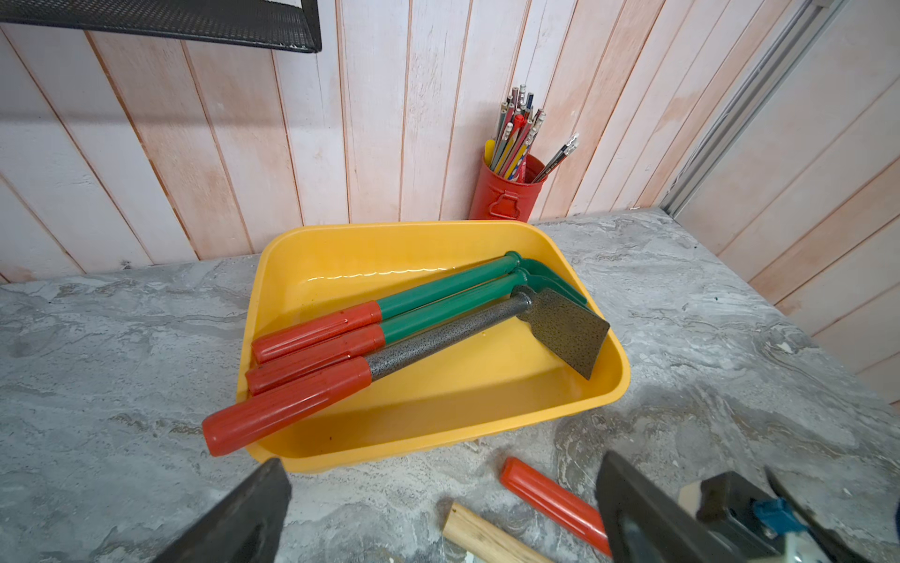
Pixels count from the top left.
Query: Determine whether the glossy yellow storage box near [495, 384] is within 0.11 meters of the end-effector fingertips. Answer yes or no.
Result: No.
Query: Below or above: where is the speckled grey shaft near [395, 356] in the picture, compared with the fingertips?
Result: Above.
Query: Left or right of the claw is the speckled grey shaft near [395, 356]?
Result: Left.
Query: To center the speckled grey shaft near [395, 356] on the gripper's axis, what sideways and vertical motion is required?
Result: 0.041 meters left / 0.088 meters down.
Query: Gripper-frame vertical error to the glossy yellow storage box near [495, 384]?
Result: 0.159 meters down.
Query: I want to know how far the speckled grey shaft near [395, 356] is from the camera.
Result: 0.278 meters.
